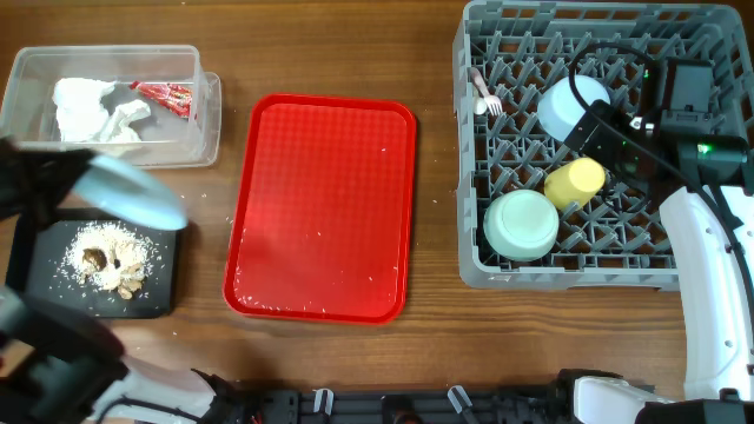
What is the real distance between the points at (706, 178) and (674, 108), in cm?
9.3
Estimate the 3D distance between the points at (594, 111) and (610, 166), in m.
0.07
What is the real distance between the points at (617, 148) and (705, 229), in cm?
19.8
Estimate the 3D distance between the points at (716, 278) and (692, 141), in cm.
12.6
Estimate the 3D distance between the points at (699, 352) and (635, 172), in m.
0.18
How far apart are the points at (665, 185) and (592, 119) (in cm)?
20.4
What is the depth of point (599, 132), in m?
0.65
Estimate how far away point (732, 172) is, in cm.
46.5
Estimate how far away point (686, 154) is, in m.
0.47
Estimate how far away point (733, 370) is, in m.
0.40
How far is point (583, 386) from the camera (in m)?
0.66
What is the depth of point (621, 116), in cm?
64.6
